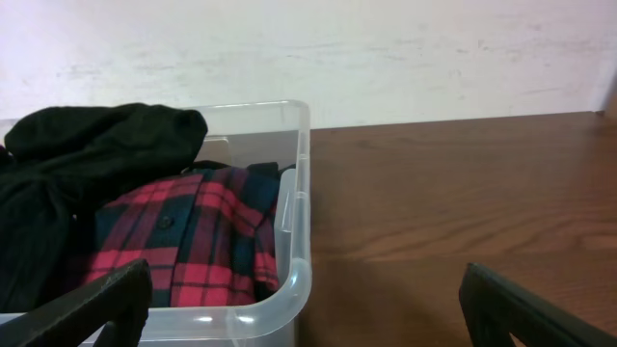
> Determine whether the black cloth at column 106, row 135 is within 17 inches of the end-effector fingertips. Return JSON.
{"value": true}
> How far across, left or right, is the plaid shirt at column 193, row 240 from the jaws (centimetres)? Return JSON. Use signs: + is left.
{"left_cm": 7.7}
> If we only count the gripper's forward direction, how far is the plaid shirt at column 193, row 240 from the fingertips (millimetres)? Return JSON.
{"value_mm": 100}
